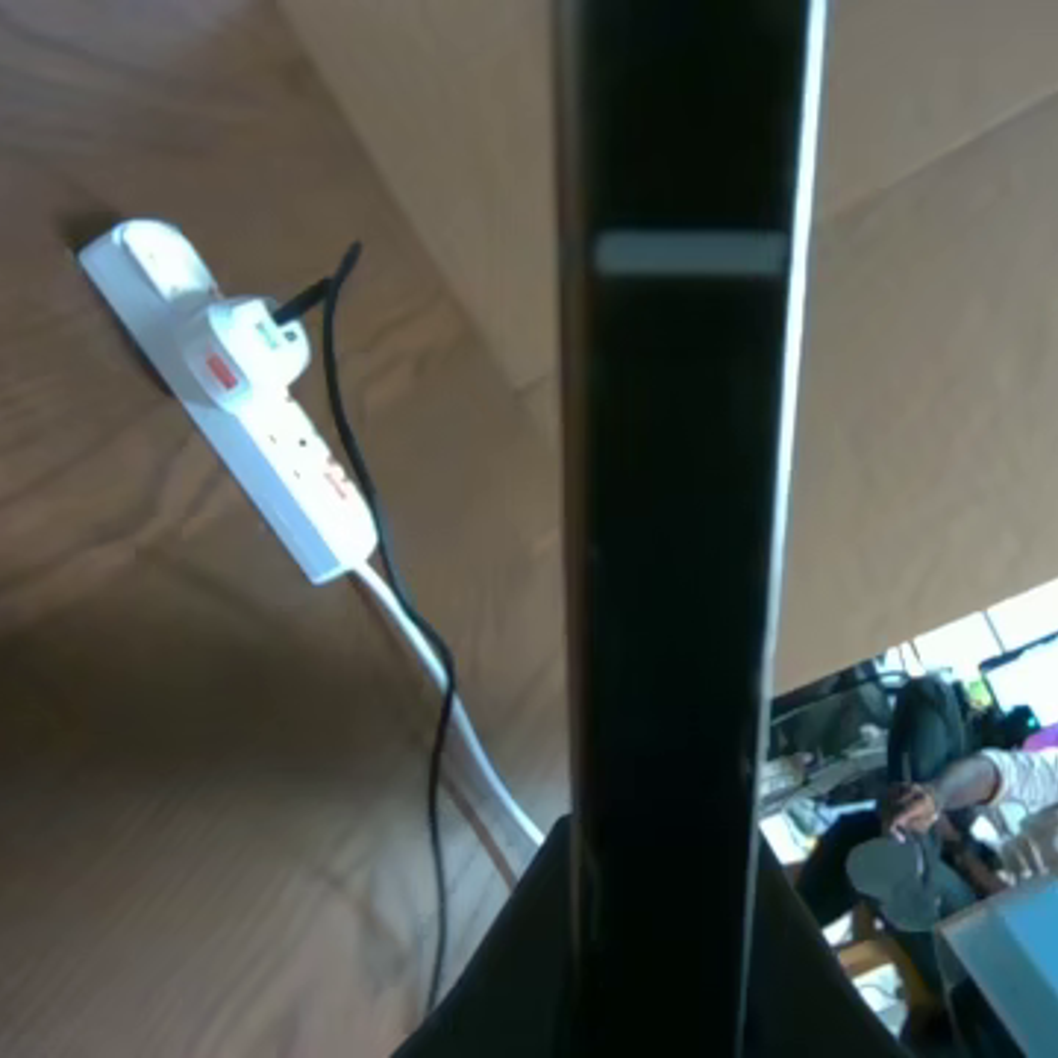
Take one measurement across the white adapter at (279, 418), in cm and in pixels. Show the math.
Physical size ≈ 20.8 cm
Edges: (135, 222), (375, 548)
Size in the image = √((375 − 135)² + (548 − 222)²) = 405 px
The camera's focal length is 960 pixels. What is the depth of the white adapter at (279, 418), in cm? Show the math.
Distance from the camera = focal length × physical size / size in the image = 960 × 20.8 / 405 = 49.3 cm
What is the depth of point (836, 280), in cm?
85.7
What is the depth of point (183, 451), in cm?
47.9
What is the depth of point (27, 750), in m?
0.34
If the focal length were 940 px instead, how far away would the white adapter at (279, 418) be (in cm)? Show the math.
Distance from the camera = focal length × physical size / size in the image = 940 × 20.8 / 405 = 48.3 cm
